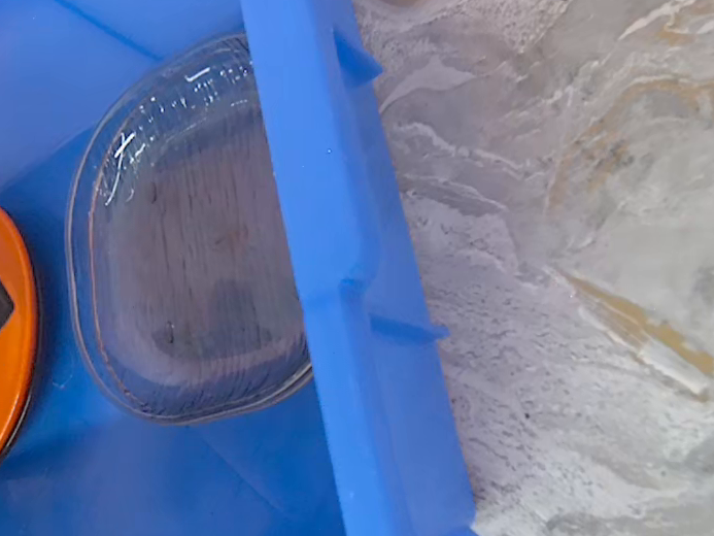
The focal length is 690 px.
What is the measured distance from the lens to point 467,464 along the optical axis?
24.5 cm

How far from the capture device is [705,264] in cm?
22.3

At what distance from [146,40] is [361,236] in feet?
0.628

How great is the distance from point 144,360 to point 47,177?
134 millimetres

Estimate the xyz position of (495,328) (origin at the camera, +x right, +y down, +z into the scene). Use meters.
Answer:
(0.045, 0.020, 0.248)

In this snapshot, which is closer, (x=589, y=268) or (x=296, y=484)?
(x=589, y=268)

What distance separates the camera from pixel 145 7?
28.9cm

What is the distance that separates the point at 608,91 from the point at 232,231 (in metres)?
0.149

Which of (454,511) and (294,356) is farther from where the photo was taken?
(294,356)

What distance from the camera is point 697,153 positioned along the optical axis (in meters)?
0.228

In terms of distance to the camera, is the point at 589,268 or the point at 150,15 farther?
the point at 150,15

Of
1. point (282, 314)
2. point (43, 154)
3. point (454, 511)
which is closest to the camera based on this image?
point (454, 511)

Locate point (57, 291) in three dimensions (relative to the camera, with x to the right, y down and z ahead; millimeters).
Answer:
(-160, 11, 349)

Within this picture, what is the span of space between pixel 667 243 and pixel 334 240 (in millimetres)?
115

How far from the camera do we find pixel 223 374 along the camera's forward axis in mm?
284

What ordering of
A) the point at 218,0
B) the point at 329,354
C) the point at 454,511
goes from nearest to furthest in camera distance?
the point at 329,354 < the point at 454,511 < the point at 218,0

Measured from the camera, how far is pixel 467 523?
232 millimetres

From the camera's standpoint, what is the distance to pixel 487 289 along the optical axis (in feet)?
0.824

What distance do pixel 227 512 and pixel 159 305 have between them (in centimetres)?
9.0

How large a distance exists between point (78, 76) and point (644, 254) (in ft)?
0.814

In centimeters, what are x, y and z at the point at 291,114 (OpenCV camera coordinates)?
(-1.8, -3.6, 17.9)

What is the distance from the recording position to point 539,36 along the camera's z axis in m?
0.257

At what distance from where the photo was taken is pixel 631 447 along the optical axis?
22.4cm
